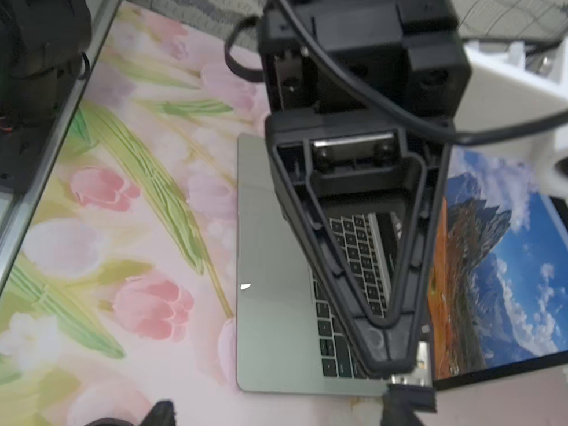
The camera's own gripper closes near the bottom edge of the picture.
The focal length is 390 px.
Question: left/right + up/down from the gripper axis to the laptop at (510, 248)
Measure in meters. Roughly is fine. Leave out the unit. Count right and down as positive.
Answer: +0.25, +0.14

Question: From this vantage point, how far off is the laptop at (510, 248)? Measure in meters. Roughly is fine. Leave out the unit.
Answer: 0.42

